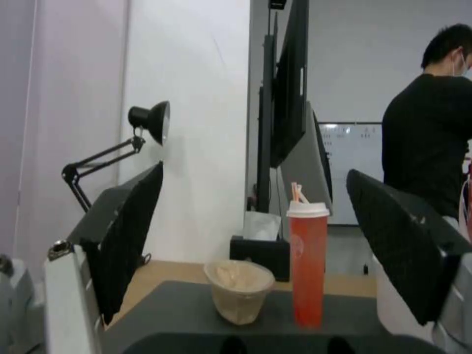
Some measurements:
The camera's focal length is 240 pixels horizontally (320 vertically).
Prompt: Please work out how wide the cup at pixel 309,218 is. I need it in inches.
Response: ~2.7 inches

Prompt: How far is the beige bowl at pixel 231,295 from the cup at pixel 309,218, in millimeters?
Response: ~192 millimeters

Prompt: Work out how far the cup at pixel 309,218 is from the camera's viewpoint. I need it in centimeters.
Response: ~48.3 centimeters

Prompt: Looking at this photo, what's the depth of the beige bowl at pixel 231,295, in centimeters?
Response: ~45.8 centimeters

